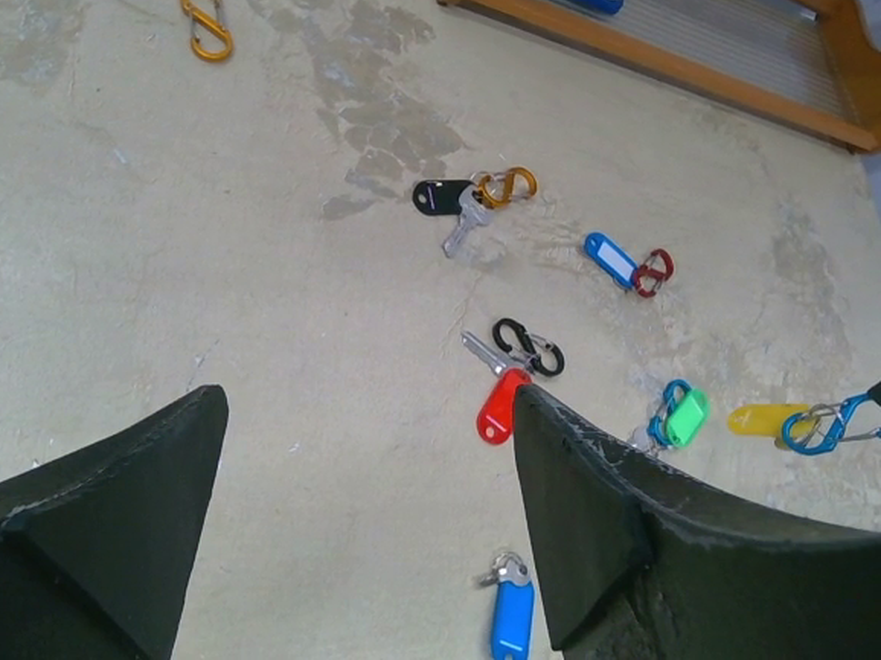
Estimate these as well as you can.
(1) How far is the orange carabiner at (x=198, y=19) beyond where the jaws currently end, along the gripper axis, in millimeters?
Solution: roughly 258 millimetres
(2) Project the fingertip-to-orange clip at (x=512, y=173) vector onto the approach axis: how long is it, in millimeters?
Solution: roughly 245 millimetres
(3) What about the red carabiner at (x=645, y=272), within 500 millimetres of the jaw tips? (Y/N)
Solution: Y
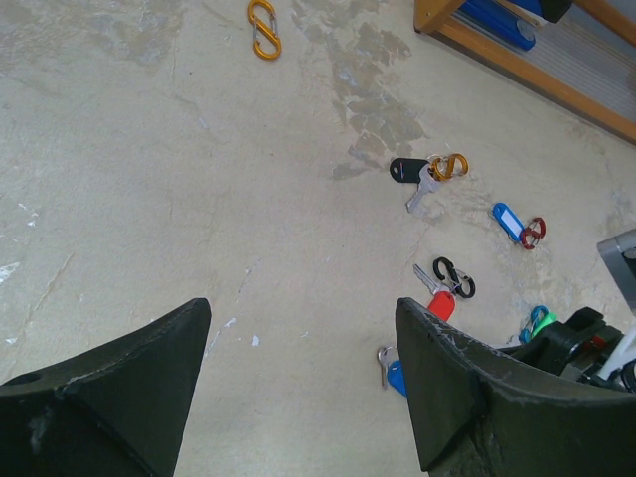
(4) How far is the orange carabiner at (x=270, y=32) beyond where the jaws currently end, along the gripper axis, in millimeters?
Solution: roughly 248 millimetres
